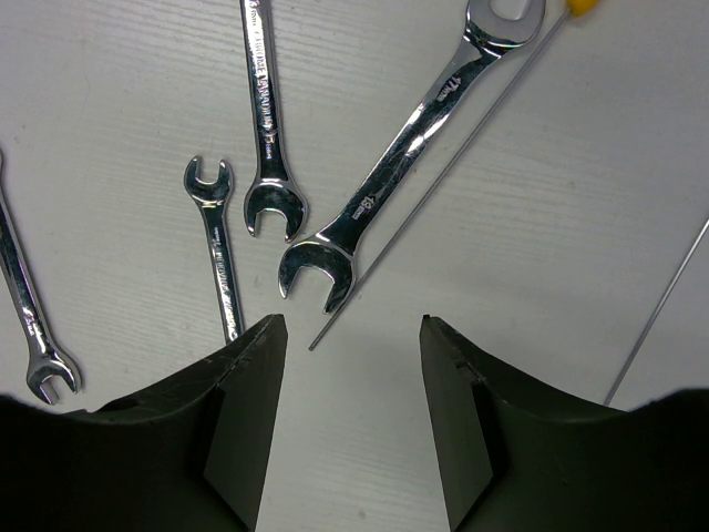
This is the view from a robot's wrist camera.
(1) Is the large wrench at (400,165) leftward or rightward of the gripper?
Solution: right
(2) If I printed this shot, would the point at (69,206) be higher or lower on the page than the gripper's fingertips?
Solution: higher
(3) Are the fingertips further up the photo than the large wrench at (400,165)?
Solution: no
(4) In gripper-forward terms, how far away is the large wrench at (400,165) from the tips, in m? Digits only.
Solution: 0.091
